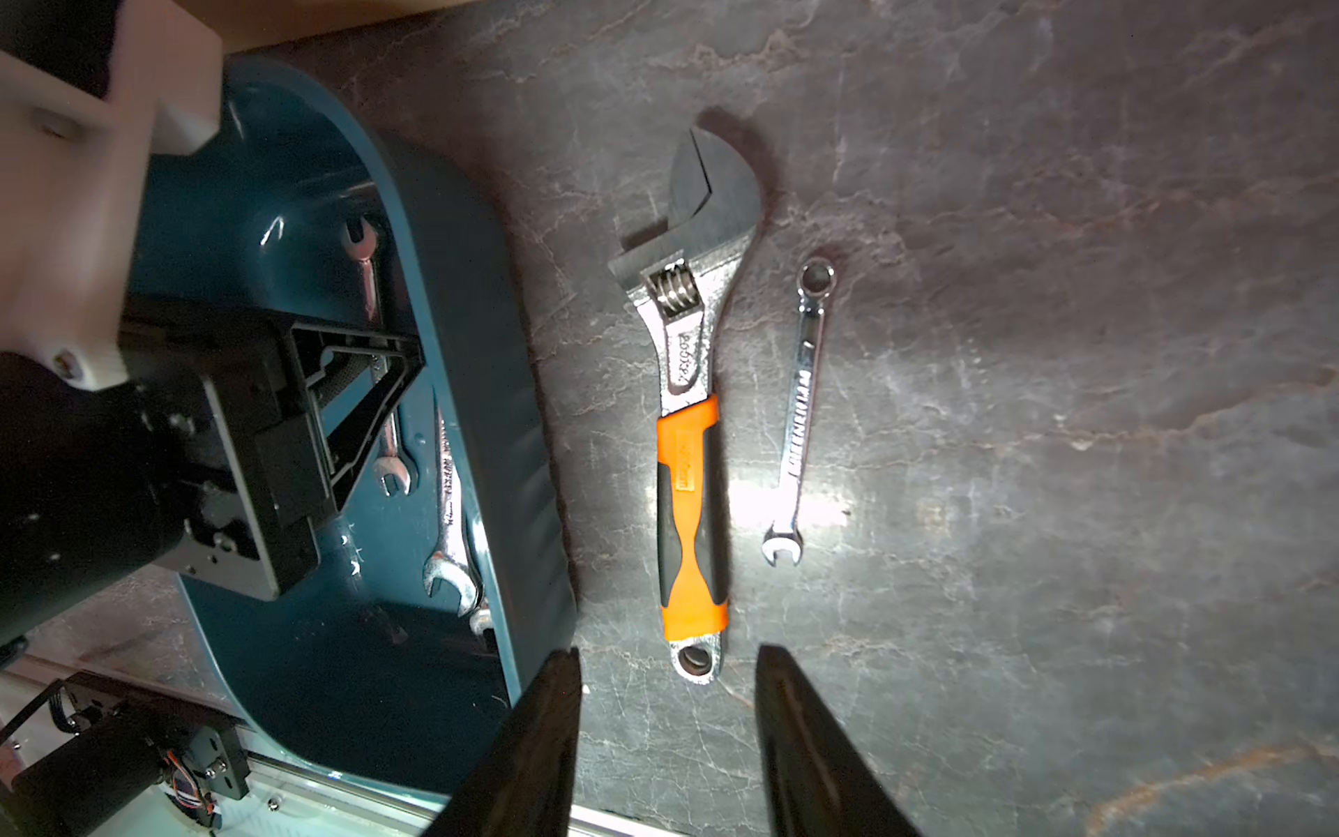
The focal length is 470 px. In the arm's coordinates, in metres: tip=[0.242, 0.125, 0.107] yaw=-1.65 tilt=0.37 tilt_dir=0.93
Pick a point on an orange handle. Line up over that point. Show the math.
Orange handle: pixel (689, 464)
Going straight down, the gripper lands at: (743, 482)
Offset right in the picture ≈ -0.018 m
Offset up in the picture ≈ 0.010 m
Picture right, in the arm's axes = (cos(yaw), sin(yaw)) = (cos(-1.65), sin(-1.65)) = (-0.079, -0.997)
Picture up, in the arm's axes = (-sin(yaw), cos(yaw)) = (0.997, -0.079)
Move = offset right * picture right + offset up * picture up = -0.018 * (-0.079, -0.997) + 0.010 * (0.997, -0.079) = (0.011, 0.017) m
Target = tip + move = (0.242, 0.125) + (0.011, 0.017) = (0.253, 0.142) m
Length of the move = sqrt(0.011^2 + 0.017^2) = 0.02025 m
Lined up to begin with (within 0.02 m)? 0.02025 >= 0.02, so no
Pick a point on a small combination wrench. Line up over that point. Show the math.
Small combination wrench: pixel (800, 413)
Going straight down, the gripper lands at: (743, 482)
Offset right in the picture ≈ 0.020 m
Offset up in the picture ≈ 0.029 m
Picture right, in the arm's axes = (cos(yaw), sin(yaw)) = (cos(-1.65), sin(-1.65)) = (-0.079, -0.997)
Picture up, in the arm's axes = (-sin(yaw), cos(yaw)) = (0.997, -0.079)
Move = offset right * picture right + offset up * picture up = 0.020 * (-0.079, -0.997) + 0.029 * (0.997, -0.079) = (0.027, -0.022) m
Target = tip + move = (0.242, 0.125) + (0.027, -0.022) = (0.269, 0.103) m
Length of the move = sqrt(0.027^2 + (-0.022)^2) = 0.035 m
Lined up to begin with (within 0.02 m)? 0.035 >= 0.02, so no
